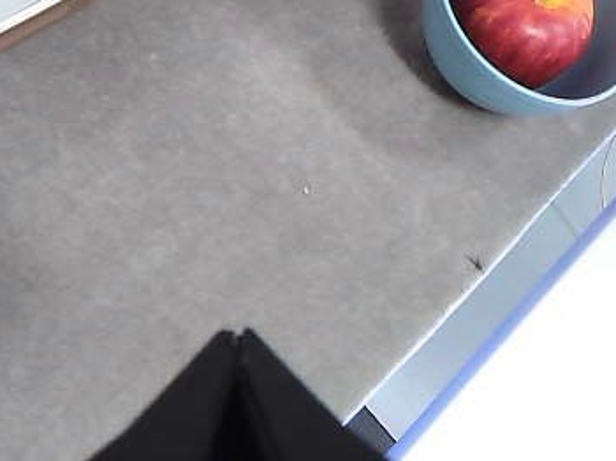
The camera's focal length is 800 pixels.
The point at x=64, y=257 or the point at x=366, y=85, farther from camera?
point at x=366, y=85
The blue bowl at x=486, y=51 or the point at x=187, y=416, farther from camera?
blue bowl at x=486, y=51
The point at x=115, y=88 or the point at x=595, y=74, farther from camera?
point at x=595, y=74
Along the viewing direction, how far away is the point at x=356, y=224 (inches)?
16.1
distance from camera to the point at x=403, y=182 (inches)?
16.8
